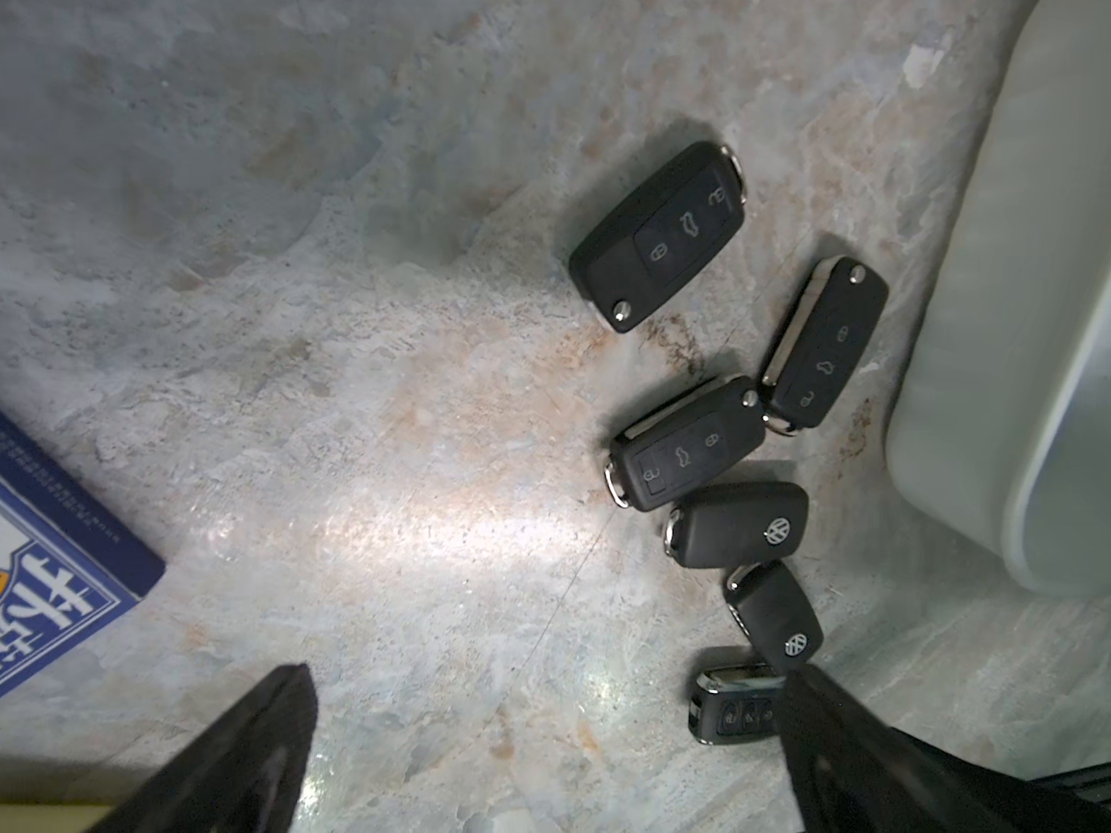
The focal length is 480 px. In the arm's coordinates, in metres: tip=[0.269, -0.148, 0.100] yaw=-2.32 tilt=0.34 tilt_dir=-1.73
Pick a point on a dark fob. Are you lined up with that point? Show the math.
Dark fob: at (679, 216)
Going straight down, the gripper lands at: (473, 490)
Error right in the image ~ 0.068 m
Error up in the image ~ 0.090 m
Image right, in the arm's axes = (cos(yaw), sin(yaw)) = (cos(-2.32), sin(-2.32)) = (-0.681, -0.732)
Image up, in the arm's axes = (-sin(yaw), cos(yaw)) = (0.732, -0.681)
Move = error right * image right + error up * image up = 0.068 * (-0.681, -0.732) + 0.090 * (0.732, -0.681) = (0.020, -0.111) m
New position = tip + move = (0.269, -0.148) + (0.020, -0.111) = (0.289, -0.259) m
Distance to move = sqrt(0.020**2 + (-0.111)**2) = 0.113 m
Lined up (within 0.02 m)? 0.113 >= 0.02, so no
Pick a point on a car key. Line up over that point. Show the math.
Car key: at (689, 442)
Going straight down, the gripper lands at: (473, 490)
Error right in the image ~ 0.080 m
Error up in the image ~ 0.016 m
Image right, in the arm's axes = (cos(yaw), sin(yaw)) = (cos(-2.32), sin(-2.32)) = (-0.681, -0.732)
Image up, in the arm's axes = (-sin(yaw), cos(yaw)) = (0.732, -0.681)
Move = error right * image right + error up * image up = 0.080 * (-0.681, -0.732) + 0.016 * (0.732, -0.681) = (-0.043, -0.069) m
New position = tip + move = (0.269, -0.148) + (-0.043, -0.069) = (0.226, -0.217) m
Distance to move = sqrt((-0.043)**2 + (-0.069)**2) = 0.081 m
Lined up before the move (within 0.02 m)? 0.081 >= 0.02, so no
